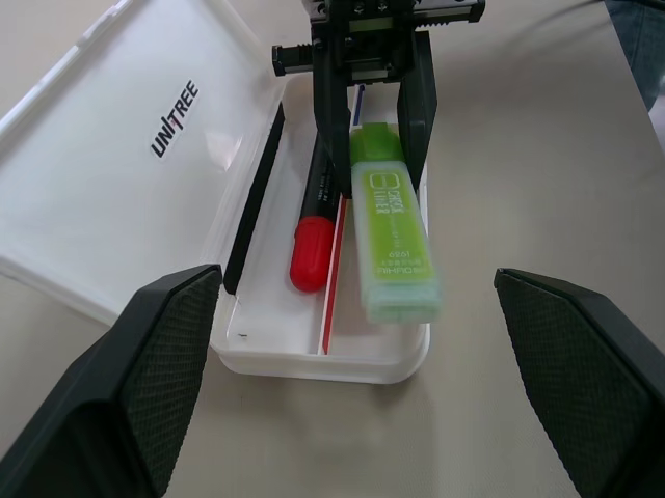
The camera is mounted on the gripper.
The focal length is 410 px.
Could you estimate how far the red marker at (312, 243) is from the camera, in millimetres? A rough figure will do.
191 millimeters
How far away does the surface at (573, 26) sit from the point where this was shot, in millimetres? A rough figure will do.
295 millimeters
Between the surface at (185, 221) and the surface at (547, 379), which is nearer the lens?
the surface at (547, 379)
Report the depth value at the surface at (61, 279). Use millimetres. A rough figure will do.
136 millimeters
depth check: the surface at (233, 220) vs the surface at (251, 380), which is farther
the surface at (233, 220)
Distance from the surface at (573, 26) to the red marker at (312, 243), in millimetres? A rough figure will do.
266 millimeters
Measure the straight-line distance from the surface at (251, 380) to the surface at (547, 379). Use millimetres. A rough figure will do.
129 millimeters
Give me the range from the camera to the surface at (437, 351). Use millimetres. A rough figure will do.
171 millimeters
